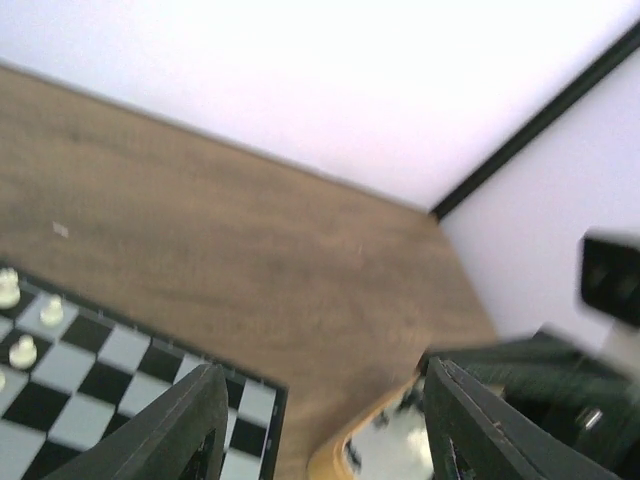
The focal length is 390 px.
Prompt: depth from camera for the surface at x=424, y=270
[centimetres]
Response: 74.0 cm.

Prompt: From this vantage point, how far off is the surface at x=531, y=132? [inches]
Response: 32.0 in.

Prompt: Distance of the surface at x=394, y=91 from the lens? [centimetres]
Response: 67.7 cm.

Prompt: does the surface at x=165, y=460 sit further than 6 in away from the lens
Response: No.

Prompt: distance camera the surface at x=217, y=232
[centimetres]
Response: 49.8 cm.

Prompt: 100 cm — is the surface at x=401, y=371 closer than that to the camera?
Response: Yes.

